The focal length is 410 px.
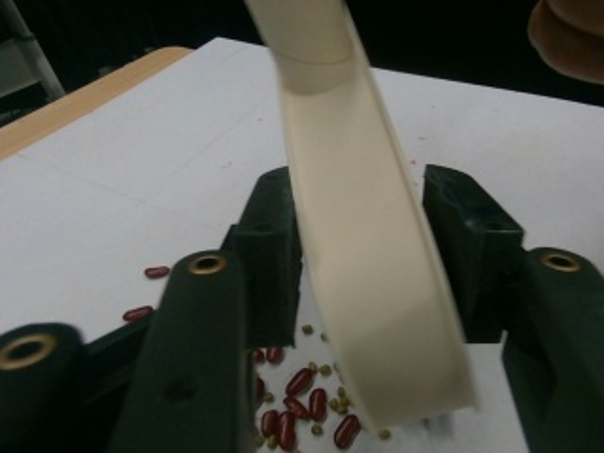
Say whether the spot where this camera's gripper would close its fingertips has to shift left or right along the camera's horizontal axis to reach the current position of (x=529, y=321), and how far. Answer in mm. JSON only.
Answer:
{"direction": "right", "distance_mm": 27}

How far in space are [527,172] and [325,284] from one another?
29.0 cm

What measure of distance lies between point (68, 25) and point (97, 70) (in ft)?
0.54

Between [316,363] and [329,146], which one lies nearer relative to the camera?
[329,146]

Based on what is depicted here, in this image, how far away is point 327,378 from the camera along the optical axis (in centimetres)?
20.6

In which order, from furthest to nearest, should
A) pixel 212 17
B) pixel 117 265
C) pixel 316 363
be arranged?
pixel 212 17 → pixel 117 265 → pixel 316 363

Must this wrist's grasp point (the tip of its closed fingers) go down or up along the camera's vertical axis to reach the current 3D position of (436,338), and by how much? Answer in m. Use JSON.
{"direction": "down", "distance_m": 0.026}

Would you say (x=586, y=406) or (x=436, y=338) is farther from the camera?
(x=436, y=338)

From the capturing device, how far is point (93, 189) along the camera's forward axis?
0.34m

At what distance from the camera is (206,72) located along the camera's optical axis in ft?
1.57

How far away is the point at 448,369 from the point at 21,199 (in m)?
0.36

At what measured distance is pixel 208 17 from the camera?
1.23 meters

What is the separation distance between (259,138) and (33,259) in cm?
19.2

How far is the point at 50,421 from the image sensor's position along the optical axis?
56 mm

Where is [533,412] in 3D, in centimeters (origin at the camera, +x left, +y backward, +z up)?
(-4.1, -6.9, -3.3)

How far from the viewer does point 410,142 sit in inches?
13.81

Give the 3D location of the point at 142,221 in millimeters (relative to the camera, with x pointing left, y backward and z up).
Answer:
(113, -305, 3)

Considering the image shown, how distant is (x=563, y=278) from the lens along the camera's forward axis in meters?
0.07

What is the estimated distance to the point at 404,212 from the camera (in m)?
0.08

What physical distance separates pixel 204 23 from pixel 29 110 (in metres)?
0.81

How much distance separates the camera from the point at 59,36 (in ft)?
5.03

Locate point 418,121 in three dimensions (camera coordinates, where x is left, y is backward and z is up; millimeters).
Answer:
(-109, -375, 98)

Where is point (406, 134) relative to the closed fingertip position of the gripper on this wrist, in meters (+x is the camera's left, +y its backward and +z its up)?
(-0.080, -0.254, 0.078)

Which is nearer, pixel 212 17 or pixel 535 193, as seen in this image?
pixel 535 193

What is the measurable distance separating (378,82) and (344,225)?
0.40 meters

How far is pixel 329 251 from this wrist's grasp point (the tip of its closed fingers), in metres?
0.03

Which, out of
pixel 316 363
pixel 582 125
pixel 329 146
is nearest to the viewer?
pixel 329 146
